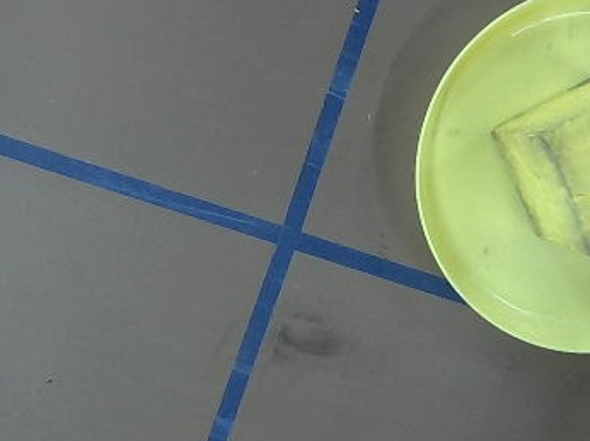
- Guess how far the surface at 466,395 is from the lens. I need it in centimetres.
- The surface at 466,395 sits about 43.0 centimetres away.
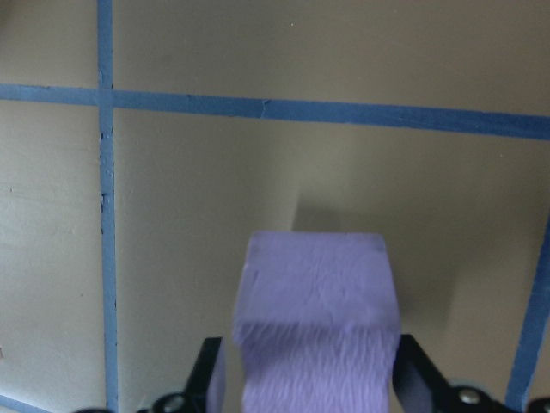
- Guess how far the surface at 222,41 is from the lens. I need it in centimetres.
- The surface at 222,41 sits about 20.0 centimetres away.
